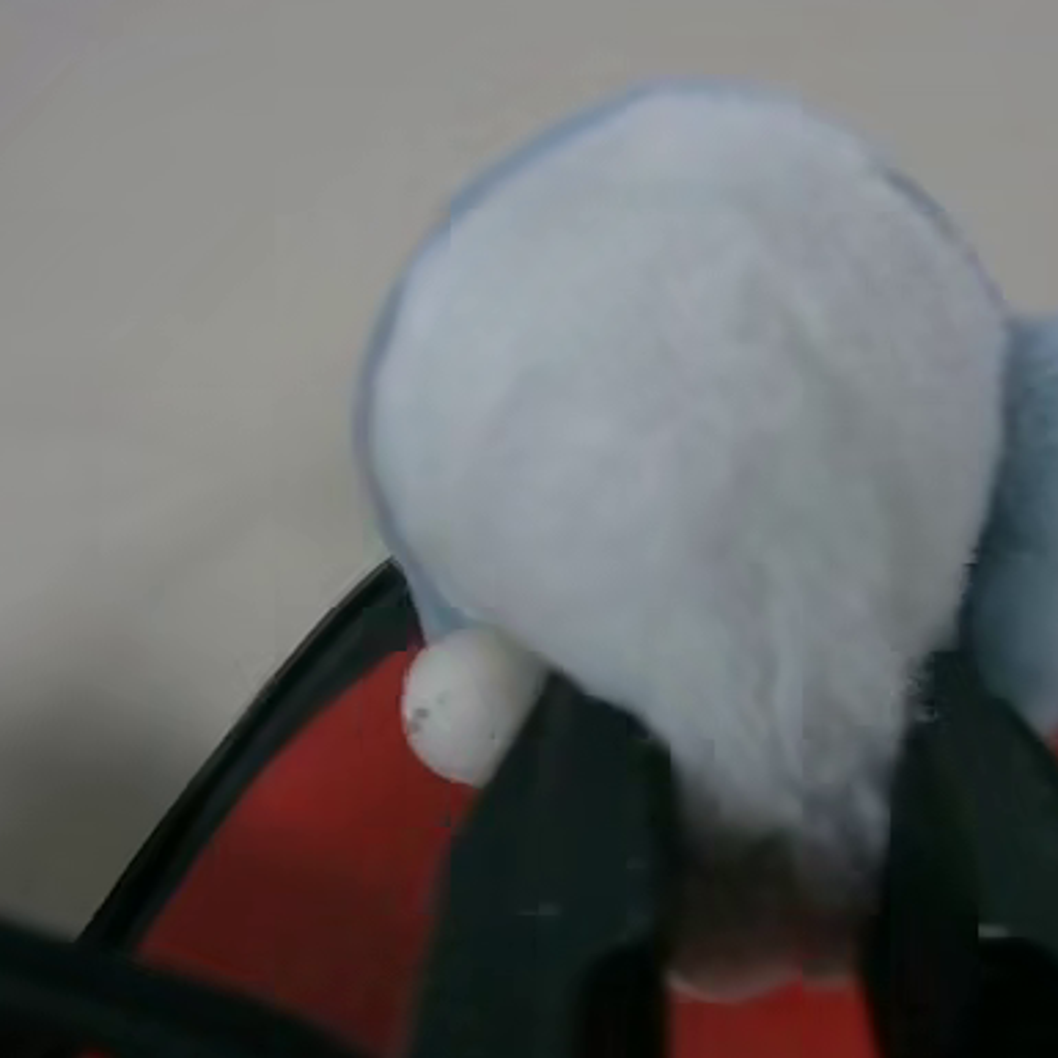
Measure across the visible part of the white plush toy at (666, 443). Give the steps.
True size ≈ 4.6 cm
Endpoints: (422, 250), (931, 652)
Apparent size = √((931 - 422)² + (652 - 250)²) = 649 px
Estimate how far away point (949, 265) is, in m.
0.076
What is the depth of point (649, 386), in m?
0.067
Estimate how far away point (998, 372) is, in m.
0.078
